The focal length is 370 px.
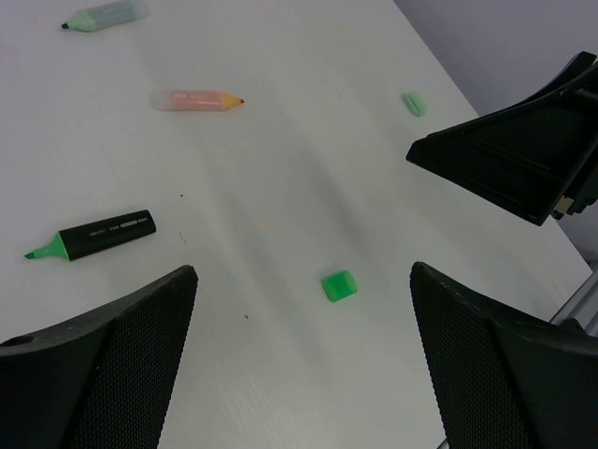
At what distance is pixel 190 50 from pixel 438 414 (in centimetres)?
51.0

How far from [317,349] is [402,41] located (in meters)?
0.577

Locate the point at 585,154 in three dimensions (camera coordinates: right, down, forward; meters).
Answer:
(0.133, -0.034, 0.172)

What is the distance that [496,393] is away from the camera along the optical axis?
8.3 cm

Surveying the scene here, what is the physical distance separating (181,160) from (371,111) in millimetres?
297

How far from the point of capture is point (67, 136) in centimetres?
34.8

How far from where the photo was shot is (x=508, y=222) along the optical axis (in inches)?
22.34

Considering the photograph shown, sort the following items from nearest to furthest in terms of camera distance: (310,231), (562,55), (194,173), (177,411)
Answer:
(177,411), (194,173), (310,231), (562,55)

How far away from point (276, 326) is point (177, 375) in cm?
9.6

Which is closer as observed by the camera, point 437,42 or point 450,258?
point 450,258

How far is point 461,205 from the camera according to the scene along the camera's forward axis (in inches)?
21.14

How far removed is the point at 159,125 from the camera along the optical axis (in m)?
0.392

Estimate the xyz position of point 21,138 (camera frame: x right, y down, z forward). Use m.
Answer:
(-0.258, -0.079, 0.329)

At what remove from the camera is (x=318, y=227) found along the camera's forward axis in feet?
1.373

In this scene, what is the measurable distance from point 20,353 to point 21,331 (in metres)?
0.269

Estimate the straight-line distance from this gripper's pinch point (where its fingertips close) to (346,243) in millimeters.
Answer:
279

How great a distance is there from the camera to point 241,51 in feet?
1.604

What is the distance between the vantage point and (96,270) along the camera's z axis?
0.309 m

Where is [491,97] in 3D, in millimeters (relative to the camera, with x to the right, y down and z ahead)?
(358, -246, 698)

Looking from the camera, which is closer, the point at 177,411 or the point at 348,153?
the point at 177,411

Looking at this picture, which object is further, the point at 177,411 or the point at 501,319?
the point at 177,411

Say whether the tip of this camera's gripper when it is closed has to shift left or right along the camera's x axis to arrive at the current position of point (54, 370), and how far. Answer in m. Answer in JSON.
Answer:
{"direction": "left", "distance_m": 0.044}

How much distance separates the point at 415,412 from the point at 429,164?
27.9cm

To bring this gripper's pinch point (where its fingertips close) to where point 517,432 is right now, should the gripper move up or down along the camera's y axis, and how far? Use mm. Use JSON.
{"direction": "down", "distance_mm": 25}

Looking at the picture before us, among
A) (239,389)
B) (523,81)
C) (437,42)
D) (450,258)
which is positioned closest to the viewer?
(239,389)

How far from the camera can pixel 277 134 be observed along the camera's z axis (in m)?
0.453

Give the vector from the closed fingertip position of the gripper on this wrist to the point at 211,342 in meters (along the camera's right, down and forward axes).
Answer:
(-0.080, 0.084, 0.173)
